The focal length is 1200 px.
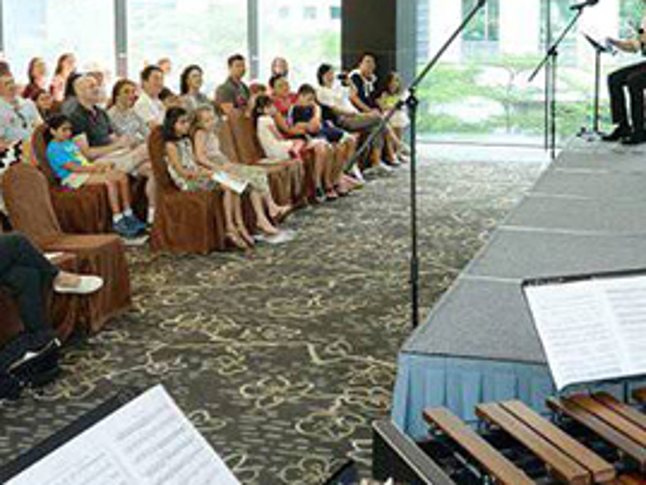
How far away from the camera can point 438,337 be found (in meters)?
4.29

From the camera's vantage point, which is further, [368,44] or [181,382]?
[368,44]

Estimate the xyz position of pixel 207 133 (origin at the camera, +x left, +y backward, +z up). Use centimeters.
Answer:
(85, -894, 81)

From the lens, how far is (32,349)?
552 centimetres

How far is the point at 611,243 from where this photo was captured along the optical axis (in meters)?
5.81

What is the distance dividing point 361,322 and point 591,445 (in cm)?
375

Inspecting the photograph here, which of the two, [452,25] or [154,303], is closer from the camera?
[154,303]

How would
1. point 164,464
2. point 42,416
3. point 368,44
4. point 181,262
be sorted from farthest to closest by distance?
1. point 368,44
2. point 181,262
3. point 42,416
4. point 164,464

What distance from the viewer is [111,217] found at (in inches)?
343

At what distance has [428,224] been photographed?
9.37 metres

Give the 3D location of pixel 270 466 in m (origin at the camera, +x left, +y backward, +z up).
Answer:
(0.19, -4.52, -0.83)

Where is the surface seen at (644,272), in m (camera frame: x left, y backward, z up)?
(-0.88, -3.23, -0.08)

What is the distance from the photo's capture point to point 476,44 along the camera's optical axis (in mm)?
14175

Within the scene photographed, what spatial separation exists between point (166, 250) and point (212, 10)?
649 cm

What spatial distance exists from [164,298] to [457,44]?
815 cm

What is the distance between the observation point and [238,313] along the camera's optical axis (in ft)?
22.3

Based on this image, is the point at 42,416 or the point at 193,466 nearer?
the point at 193,466

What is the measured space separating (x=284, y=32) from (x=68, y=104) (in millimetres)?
5206

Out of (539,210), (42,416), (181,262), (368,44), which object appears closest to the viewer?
(42,416)

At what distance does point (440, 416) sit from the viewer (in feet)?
9.38

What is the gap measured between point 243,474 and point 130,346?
1.88 metres

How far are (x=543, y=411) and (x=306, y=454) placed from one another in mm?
1093

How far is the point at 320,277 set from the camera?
765 centimetres
